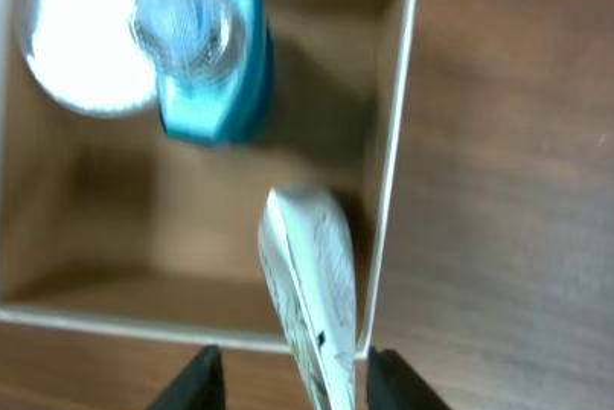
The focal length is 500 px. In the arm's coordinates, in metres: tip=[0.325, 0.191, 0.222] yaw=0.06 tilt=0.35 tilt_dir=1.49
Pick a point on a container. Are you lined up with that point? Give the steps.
Container: pixel (116, 211)
Where the gripper would land: (293, 213)
Offset right in the image ≈ -0.115 m
Offset up in the image ≈ 0.002 m
Image right, in the arm's axes = (cos(yaw), sin(yaw)) = (cos(0.06), sin(0.06)) = (0.998, 0.060)
Image up, in the arm's axes = (-sin(yaw), cos(yaw)) = (-0.060, 0.998)
Move = offset right × image right + offset up × image up = -0.115 × (0.998, 0.060) + 0.002 × (-0.060, 0.998) = (-0.115, -0.005) m
Target = tip + move = (0.325, 0.191) + (-0.115, -0.005) = (0.210, 0.186) m
Distance to move = √((-0.115)² + (-0.005)²) = 0.115 m
Lined up (within 0.02 m)? 0.115 ≥ 0.02, so no
